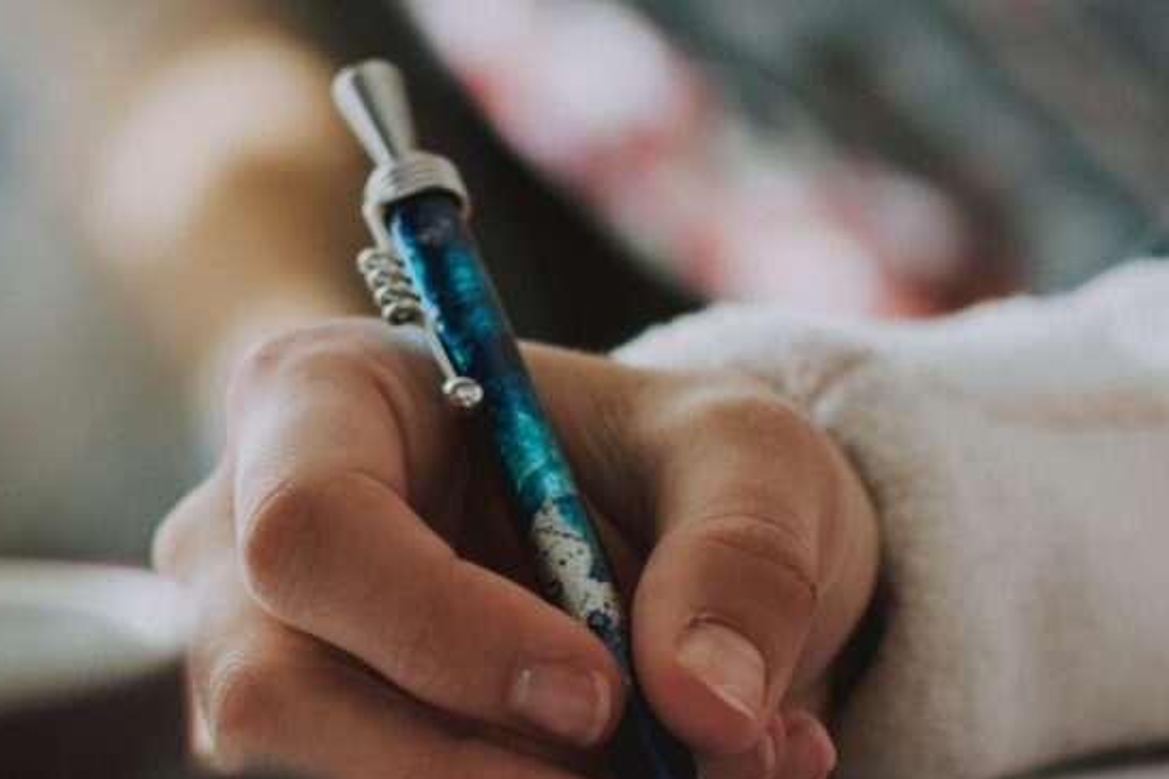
Query: Report the depth value at the point at (x=230, y=696).
Result: 45.0 centimeters
Query: Estimate the distance from the camera to the writing pen.
Result: 43.0 centimeters
Query: Which is nearer in depth, the point at (x=1129, y=469) or the point at (x=656, y=705)?
Result: the point at (x=656, y=705)
Query: So how far is the writing pen at (x=532, y=469) from the pen clip at (x=390, y=189)?
Result: 4.6 centimeters
Query: Give me the range from the camera to the pen clip at (x=390, y=189).
Result: 44.4 centimeters
Query: Estimate the real-world distance between the point at (x=37, y=777) and the point at (x=230, y=696).
Result: 17.4 centimeters
Query: Does the point at (x=37, y=777) appear deeper in the image than the sweater cuff? Return a boolean.
Result: false
